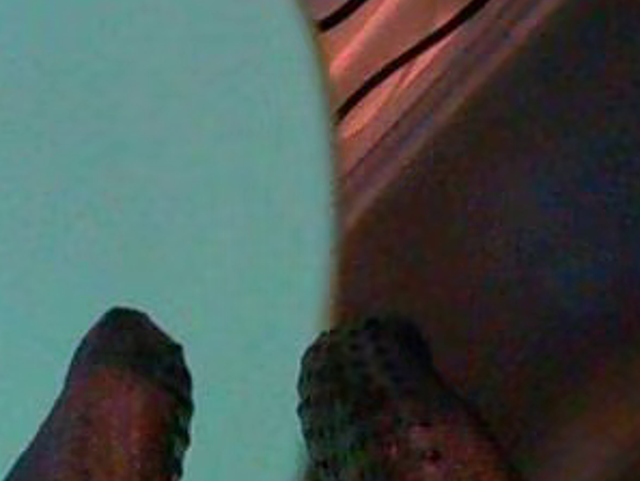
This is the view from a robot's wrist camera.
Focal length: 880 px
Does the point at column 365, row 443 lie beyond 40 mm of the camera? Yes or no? yes
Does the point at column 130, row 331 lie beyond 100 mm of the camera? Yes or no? no
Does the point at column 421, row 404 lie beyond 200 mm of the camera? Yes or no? no
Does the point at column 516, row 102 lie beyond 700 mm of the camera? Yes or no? no
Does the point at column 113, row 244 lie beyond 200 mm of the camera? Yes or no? no
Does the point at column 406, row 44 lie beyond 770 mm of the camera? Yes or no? no
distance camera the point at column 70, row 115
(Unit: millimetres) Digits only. 187
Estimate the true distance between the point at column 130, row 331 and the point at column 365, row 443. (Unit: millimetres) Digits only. 26
